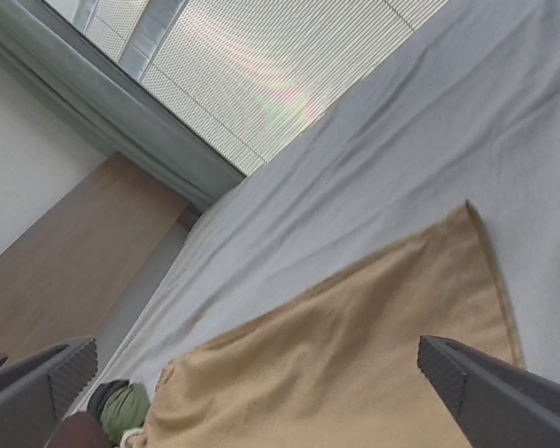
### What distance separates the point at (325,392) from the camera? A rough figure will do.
10 inches

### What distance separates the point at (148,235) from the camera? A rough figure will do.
51 inches

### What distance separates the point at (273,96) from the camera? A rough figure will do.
47 inches

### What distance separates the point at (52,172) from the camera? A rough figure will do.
48 inches

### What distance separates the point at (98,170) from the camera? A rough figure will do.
50 inches

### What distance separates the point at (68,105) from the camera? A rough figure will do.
49 inches

